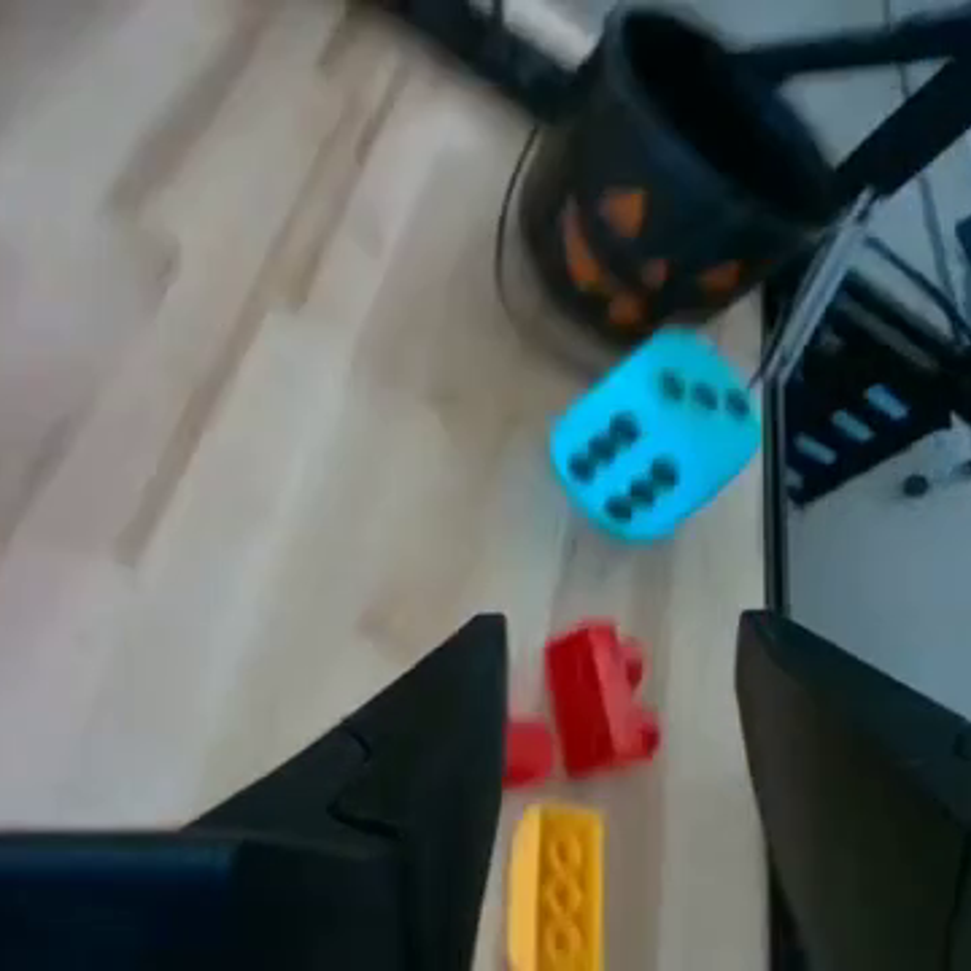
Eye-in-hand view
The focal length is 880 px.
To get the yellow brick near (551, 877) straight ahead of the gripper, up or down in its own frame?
Down

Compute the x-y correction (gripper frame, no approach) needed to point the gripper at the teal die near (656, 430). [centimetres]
Right: 3.9 centimetres / down: 5.9 centimetres

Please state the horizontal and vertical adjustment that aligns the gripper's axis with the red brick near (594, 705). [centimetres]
Right: 0.7 centimetres / down: 15.9 centimetres

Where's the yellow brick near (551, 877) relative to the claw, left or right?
Left

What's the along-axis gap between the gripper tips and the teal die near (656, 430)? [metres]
~0.308 metres

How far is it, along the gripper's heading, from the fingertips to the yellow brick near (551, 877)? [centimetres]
~17.1 centimetres

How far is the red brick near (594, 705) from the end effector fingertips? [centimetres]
~27.7 centimetres

